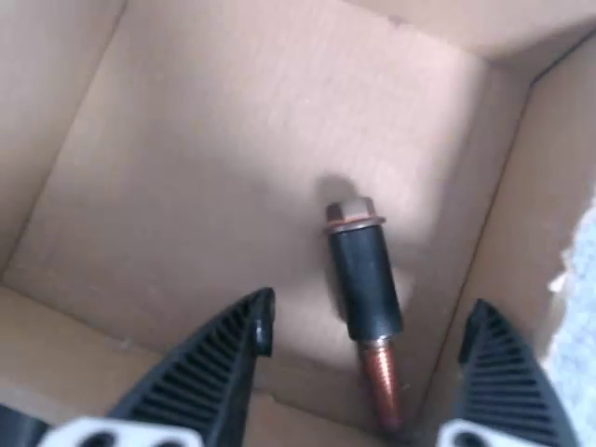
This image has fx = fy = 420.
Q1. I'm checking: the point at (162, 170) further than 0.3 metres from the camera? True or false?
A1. false

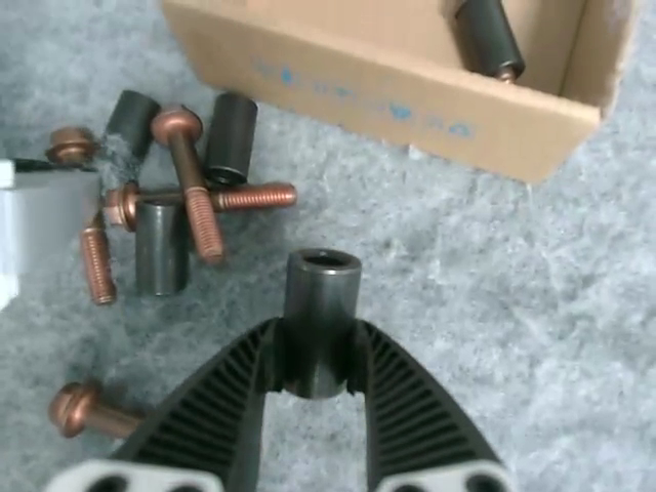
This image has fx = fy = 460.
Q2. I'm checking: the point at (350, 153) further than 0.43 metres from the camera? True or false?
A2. false

